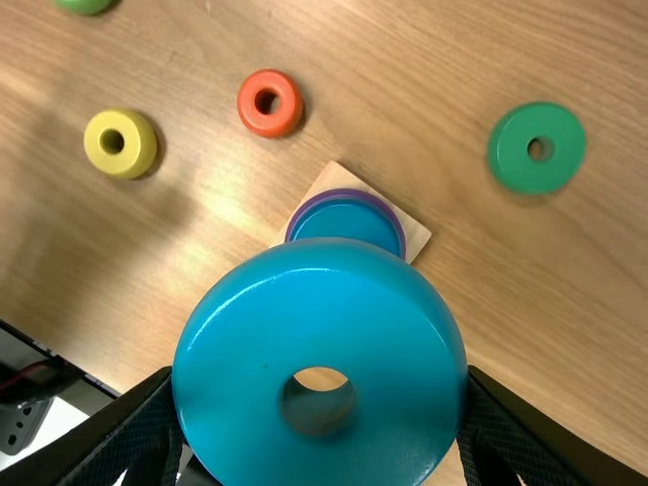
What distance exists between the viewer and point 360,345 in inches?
2.94

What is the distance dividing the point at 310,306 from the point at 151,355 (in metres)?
0.286

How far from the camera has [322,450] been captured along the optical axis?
0.080m

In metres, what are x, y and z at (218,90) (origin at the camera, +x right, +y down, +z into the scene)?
(-0.070, -0.109, 0.276)

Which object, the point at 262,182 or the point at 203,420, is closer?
the point at 203,420

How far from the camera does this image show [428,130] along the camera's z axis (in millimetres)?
267

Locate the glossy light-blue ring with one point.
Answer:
(254, 324)

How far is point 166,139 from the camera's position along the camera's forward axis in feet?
0.934

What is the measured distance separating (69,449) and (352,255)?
5.5cm

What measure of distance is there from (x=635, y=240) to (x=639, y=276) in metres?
0.026

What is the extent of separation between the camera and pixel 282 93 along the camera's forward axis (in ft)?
0.831

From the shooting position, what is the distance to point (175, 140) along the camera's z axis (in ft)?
0.932

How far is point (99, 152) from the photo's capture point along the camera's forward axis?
26.9 cm

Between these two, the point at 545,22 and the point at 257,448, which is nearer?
the point at 257,448

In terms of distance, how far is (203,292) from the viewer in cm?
30.1

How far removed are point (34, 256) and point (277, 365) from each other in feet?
1.047

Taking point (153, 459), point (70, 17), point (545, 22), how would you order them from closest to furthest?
1. point (153, 459)
2. point (545, 22)
3. point (70, 17)

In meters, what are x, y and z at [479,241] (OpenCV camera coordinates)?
(0.114, -0.002, 0.276)
